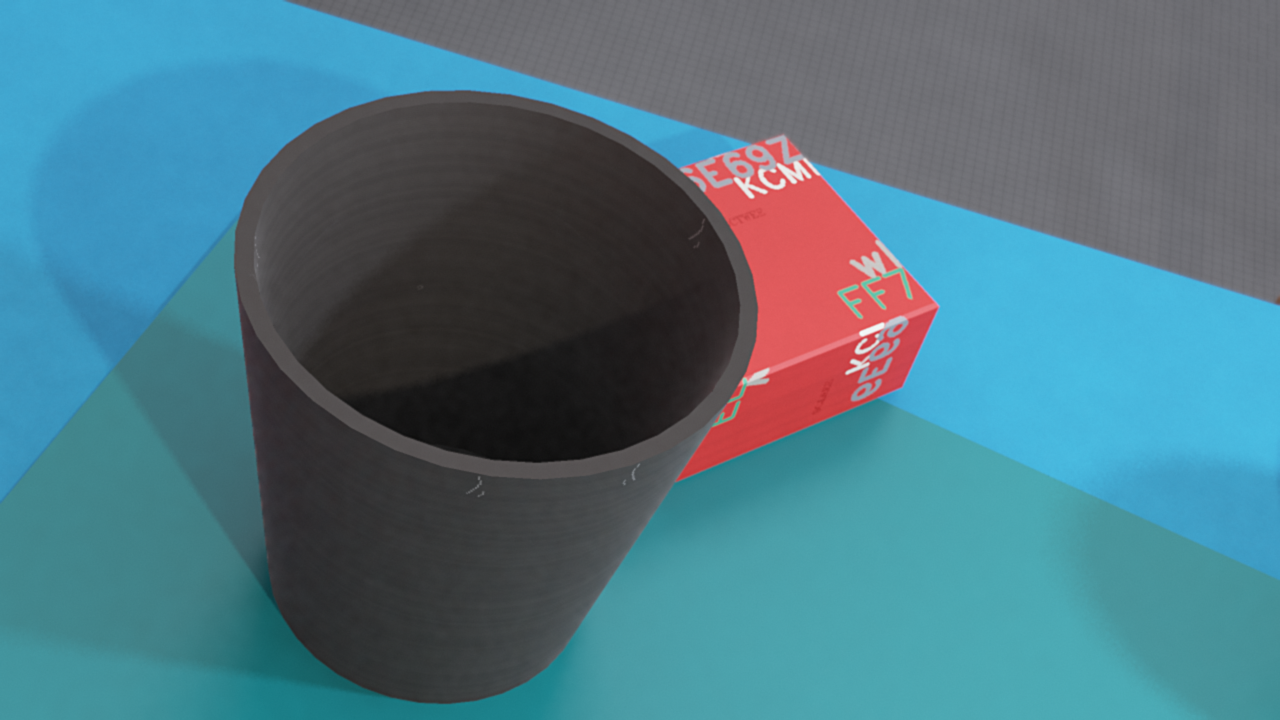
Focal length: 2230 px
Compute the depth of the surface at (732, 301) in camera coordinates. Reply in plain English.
35.8 cm.

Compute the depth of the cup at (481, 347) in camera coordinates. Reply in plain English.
40.6 cm.

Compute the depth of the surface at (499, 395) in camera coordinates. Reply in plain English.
41.2 cm.

